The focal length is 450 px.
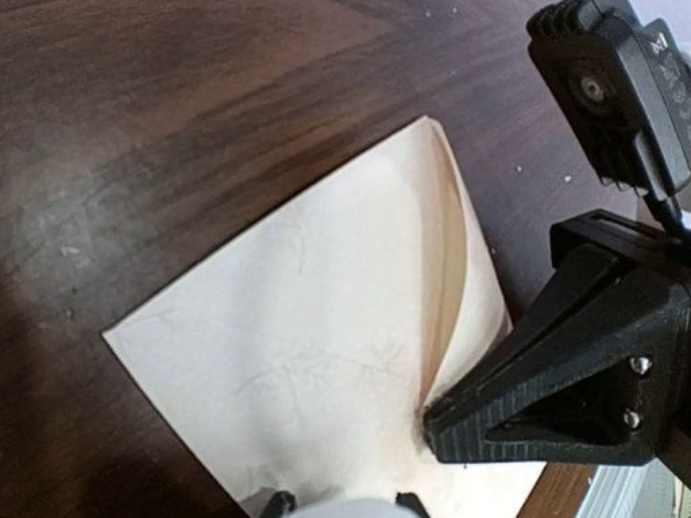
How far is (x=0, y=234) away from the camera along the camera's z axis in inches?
2.47

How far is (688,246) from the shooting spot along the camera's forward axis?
0.117 meters

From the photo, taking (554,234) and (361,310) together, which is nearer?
(361,310)

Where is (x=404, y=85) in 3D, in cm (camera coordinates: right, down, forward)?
(1.9, -5.5, 13.6)

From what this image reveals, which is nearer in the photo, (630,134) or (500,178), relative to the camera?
(630,134)

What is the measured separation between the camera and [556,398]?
0.443 ft

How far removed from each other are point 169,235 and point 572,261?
0.394 ft

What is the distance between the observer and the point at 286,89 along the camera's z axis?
10.6cm

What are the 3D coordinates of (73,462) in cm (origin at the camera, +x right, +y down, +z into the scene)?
(-5.0, 3.6, 6.7)

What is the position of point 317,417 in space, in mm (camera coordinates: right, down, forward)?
(-7, 38, 103)

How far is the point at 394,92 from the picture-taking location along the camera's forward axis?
0.133 meters

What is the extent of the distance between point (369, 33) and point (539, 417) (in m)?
0.130

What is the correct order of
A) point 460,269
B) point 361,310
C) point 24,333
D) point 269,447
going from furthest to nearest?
1. point 460,269
2. point 361,310
3. point 269,447
4. point 24,333

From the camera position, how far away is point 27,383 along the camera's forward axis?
63mm

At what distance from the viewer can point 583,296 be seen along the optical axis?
4.79 inches

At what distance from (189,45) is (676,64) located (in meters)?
0.112

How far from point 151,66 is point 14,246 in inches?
1.80

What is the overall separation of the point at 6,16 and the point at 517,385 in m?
0.146

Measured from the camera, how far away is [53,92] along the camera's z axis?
7.0 cm

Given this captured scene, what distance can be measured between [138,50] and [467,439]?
12.7 cm

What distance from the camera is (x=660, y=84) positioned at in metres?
0.081

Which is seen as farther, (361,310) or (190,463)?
(361,310)

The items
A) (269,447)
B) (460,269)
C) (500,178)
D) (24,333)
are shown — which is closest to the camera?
(24,333)
